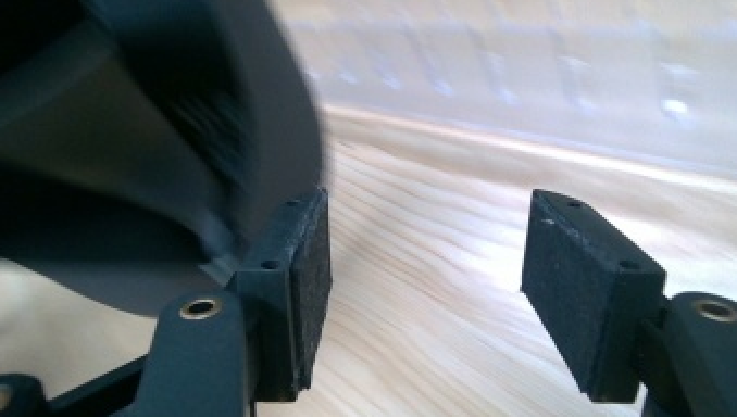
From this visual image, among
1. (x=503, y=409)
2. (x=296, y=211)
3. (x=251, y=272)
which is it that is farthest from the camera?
(x=503, y=409)

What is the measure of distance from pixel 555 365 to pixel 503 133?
0.432 ft

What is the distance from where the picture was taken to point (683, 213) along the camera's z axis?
0.18 meters

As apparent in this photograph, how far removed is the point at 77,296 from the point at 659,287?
365mm

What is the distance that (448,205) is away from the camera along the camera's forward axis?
0.24 m

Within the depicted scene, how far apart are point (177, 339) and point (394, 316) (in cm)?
16.0

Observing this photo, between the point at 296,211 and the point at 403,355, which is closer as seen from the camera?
the point at 296,211

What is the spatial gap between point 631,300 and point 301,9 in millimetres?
501

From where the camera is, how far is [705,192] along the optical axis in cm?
18.7

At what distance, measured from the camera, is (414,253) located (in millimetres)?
234

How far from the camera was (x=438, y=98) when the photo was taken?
271 mm

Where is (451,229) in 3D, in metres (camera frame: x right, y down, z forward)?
(0.041, 0.010, 0.233)

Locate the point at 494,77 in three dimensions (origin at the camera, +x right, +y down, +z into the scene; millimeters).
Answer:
(62, -64, 229)

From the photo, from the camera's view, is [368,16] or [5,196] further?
[368,16]

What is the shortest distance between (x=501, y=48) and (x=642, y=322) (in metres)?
0.17

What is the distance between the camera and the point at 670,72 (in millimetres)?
170

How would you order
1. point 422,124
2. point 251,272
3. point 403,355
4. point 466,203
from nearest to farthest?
point 251,272 → point 403,355 → point 466,203 → point 422,124

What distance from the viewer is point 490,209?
23.0cm

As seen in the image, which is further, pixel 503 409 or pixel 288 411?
pixel 288 411

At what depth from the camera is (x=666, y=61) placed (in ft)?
0.55

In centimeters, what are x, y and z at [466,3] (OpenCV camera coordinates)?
(6.0, -12.6, 28.7)

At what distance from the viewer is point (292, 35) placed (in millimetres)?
311

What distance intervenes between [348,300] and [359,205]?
0.201 ft
